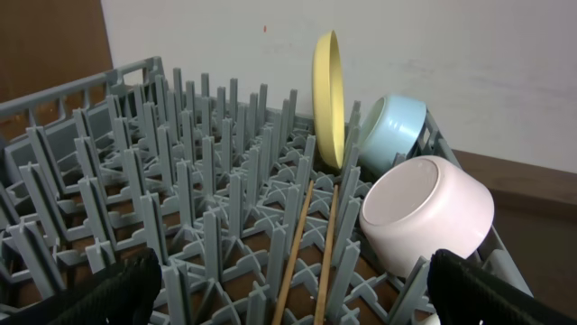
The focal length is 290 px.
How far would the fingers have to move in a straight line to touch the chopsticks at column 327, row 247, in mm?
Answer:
Around 210 mm to the chopsticks at column 327, row 247.
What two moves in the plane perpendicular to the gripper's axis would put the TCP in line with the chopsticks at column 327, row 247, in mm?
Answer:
It's 38 mm to the right and 135 mm down.
